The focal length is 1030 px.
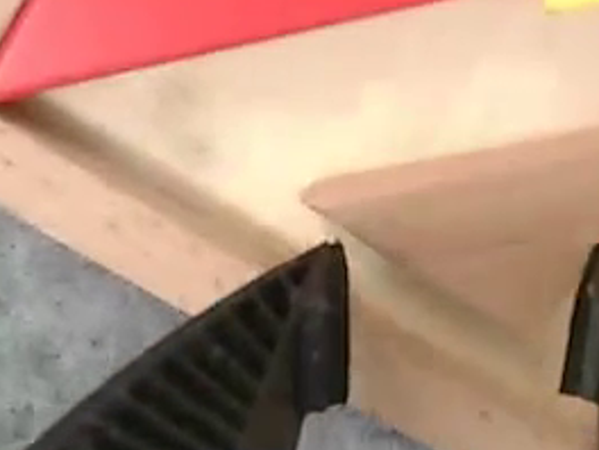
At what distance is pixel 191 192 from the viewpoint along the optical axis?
0.143 metres

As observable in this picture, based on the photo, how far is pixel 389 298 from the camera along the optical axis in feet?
0.478

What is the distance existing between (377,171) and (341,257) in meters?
0.016

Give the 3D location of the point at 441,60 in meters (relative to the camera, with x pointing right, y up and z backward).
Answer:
(0.019, 0.022, -0.136)

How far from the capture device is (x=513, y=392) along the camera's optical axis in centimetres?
14.8

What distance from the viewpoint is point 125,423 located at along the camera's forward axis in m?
0.101

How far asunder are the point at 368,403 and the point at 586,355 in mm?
39

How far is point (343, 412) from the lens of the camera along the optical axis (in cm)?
15.1

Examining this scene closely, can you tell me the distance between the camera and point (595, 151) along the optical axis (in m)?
0.137

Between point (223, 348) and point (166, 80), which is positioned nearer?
point (223, 348)

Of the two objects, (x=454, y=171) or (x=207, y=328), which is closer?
(x=207, y=328)

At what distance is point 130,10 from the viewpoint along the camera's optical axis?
0.133m

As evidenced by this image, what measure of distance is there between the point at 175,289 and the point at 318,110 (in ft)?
0.102

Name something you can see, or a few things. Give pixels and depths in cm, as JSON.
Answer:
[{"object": "square wooden tray", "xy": [35, 169], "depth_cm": 13.9}, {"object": "plain wood triangle", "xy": [488, 219], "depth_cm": 14.0}]

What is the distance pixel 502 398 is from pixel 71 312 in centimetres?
6.1

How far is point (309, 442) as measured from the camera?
0.501ft

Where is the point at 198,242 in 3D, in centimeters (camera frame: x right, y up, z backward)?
(-1.4, -0.2, -14.2)

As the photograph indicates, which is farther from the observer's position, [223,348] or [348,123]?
[348,123]
